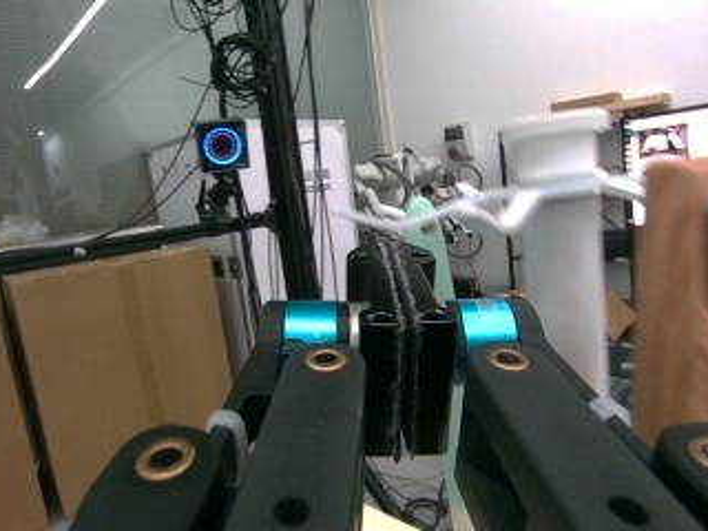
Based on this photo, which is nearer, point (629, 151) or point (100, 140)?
point (629, 151)

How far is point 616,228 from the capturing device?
9.446 ft

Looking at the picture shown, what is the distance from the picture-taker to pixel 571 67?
112.40 inches

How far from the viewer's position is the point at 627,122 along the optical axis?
1550 millimetres

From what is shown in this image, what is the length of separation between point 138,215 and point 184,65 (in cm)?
98.2

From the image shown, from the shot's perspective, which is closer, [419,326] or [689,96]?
[419,326]

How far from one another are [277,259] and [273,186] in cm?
22.4

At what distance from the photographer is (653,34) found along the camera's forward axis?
2.577 metres

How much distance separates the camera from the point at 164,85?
2.751 m

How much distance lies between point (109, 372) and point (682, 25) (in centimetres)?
313.8

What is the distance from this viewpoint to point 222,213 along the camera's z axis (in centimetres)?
131.3

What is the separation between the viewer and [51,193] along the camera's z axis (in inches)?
93.77

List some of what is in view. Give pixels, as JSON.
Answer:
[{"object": "brown utensil", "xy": [698, 299]}]

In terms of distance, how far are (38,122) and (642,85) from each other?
316.8 centimetres

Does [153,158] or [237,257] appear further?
[153,158]

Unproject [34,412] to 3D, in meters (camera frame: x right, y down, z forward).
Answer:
(-1.100, 0.506, 1.603)

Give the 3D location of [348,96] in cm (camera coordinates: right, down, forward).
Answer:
(-4.4, -121.6, 345.2)

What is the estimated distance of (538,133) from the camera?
0.118 meters
